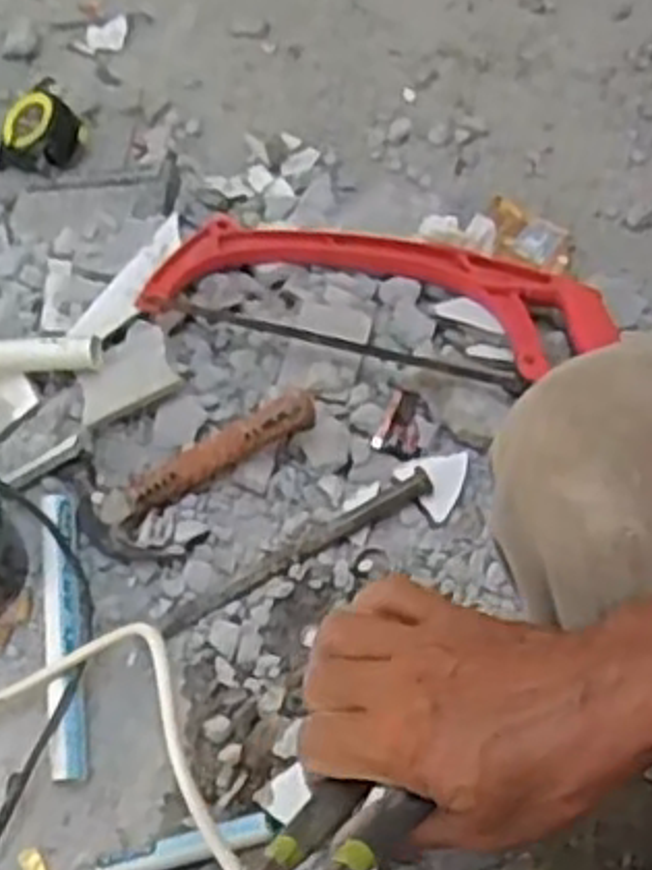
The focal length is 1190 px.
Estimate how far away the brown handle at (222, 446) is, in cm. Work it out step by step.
Opposite edges: (129, 504), (315, 400)
Actual size ≈ 16.4 cm
Size in the image = √((315 − 129)² + (504 − 400)²) = 213 px
Depth = focal length × actual size ÷ size in the image = 1190 × 16.4 ÷ 213 = 91.6 cm
